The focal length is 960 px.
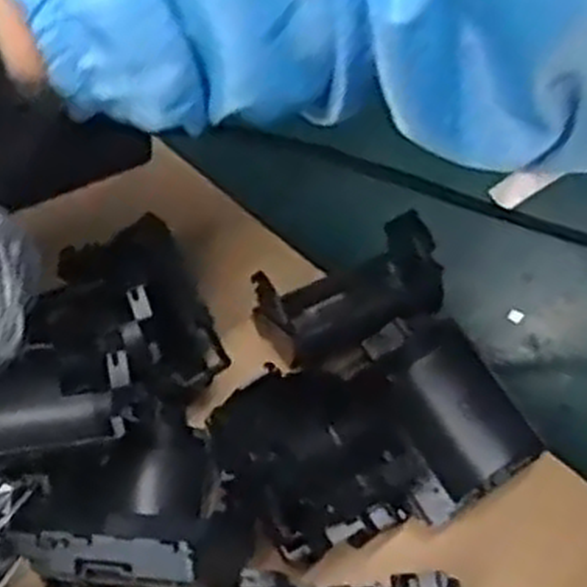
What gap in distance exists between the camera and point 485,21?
26.7 cm

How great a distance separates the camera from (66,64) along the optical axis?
251mm

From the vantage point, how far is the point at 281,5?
258 millimetres

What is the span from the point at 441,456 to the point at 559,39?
0.18 m

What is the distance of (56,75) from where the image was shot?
252 millimetres

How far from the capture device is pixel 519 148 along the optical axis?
0.31 m

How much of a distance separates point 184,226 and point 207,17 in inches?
6.51

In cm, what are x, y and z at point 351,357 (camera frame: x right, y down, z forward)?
(2.2, 2.5, 38.1)

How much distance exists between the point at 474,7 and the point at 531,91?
0.04 metres

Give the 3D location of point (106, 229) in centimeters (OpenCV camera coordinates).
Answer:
(-8.5, -2.9, 43.1)

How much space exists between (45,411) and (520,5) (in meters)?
0.21

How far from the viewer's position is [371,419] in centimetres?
38.0

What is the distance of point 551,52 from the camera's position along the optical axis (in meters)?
0.27

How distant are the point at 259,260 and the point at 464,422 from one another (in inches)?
4.41

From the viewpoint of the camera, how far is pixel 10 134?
25.3 cm

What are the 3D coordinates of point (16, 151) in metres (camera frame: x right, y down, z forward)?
(-0.075, -0.038, 0.255)

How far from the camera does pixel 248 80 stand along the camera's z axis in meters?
0.27
